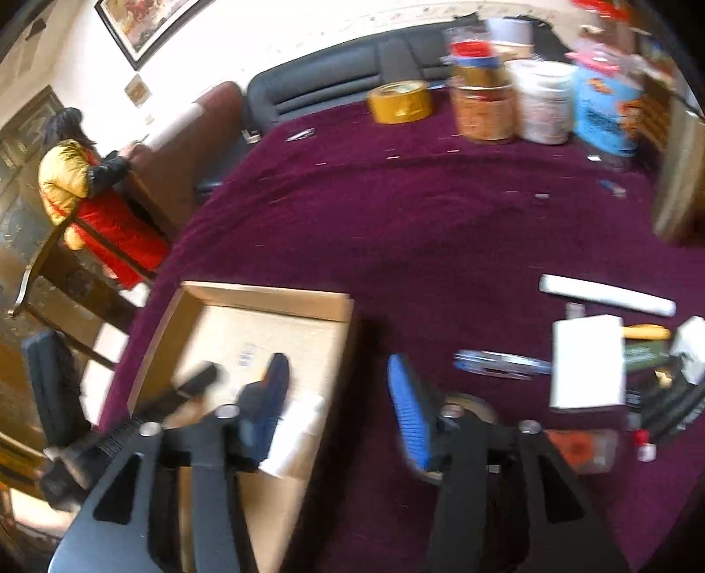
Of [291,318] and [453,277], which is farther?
[291,318]

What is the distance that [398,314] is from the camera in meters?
0.201

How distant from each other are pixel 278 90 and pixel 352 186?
4.355ft

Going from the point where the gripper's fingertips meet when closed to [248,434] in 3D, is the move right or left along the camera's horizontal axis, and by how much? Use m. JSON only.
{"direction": "left", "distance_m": 0.029}

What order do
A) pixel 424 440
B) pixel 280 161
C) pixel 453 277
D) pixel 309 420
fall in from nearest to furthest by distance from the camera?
1. pixel 424 440
2. pixel 309 420
3. pixel 453 277
4. pixel 280 161

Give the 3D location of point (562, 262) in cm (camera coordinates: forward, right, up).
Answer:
(16.7, 18.5, 2.2)

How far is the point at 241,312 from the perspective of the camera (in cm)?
25.7

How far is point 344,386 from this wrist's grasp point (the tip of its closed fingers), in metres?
0.058

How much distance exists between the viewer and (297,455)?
0.536 feet

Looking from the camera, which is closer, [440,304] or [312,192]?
[440,304]

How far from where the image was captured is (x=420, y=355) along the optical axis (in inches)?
7.02

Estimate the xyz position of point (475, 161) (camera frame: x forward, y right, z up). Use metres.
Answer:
(0.264, 0.161, 0.150)

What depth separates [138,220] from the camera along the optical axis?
1044 millimetres

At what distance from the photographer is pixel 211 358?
24.0 cm

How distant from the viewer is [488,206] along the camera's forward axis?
8.85 inches

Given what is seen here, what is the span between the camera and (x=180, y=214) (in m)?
1.177

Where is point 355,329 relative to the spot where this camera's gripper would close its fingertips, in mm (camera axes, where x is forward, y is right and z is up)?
(61, 11, 8)

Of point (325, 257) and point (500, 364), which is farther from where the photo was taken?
point (325, 257)

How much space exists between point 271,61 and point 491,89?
5.280ft

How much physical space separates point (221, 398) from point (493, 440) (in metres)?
0.215

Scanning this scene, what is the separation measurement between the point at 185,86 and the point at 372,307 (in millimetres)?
2208

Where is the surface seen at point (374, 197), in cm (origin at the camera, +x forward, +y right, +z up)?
(28.5, 3.9, 10.0)

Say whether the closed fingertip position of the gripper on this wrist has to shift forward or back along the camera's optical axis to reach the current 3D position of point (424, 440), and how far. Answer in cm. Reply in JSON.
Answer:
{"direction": "back", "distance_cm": 6.0}

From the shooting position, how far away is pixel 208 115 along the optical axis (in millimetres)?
1170

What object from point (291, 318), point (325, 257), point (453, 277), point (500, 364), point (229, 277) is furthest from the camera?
point (229, 277)

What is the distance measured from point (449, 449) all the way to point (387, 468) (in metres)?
0.105

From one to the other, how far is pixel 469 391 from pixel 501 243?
128 mm
